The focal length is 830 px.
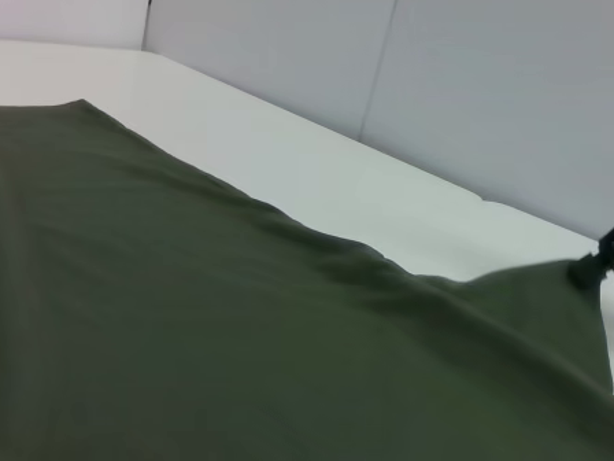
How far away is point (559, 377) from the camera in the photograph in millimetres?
485

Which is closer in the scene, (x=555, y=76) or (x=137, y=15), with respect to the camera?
(x=555, y=76)

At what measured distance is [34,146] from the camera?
2.283 ft

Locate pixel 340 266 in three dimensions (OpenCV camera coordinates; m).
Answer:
(0.024, 0.026, 0.597)

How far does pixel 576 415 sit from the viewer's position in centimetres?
46.5

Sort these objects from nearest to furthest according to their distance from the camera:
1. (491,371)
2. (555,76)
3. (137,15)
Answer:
(491,371) → (555,76) → (137,15)

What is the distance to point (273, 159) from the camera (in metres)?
0.838

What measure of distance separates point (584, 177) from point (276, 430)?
573 mm

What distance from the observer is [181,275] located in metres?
0.531

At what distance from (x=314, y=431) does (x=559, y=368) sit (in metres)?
0.173

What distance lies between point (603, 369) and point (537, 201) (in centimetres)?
37.9

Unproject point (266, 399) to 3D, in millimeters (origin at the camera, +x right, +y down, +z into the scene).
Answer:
(-20, 85, 415)

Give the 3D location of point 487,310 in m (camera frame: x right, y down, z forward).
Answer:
(0.123, 0.055, 0.565)

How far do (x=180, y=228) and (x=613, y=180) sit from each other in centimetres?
46.6

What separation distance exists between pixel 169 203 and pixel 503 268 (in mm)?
281

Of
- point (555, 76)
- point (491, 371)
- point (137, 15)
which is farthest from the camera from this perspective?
point (137, 15)

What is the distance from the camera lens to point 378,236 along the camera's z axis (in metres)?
0.698

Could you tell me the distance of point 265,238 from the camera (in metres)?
0.630

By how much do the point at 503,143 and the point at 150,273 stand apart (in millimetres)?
506

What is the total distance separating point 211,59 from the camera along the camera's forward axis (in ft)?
3.674

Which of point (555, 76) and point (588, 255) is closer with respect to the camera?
point (588, 255)

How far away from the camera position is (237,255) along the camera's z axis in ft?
1.910

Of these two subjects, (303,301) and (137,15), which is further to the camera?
(137,15)
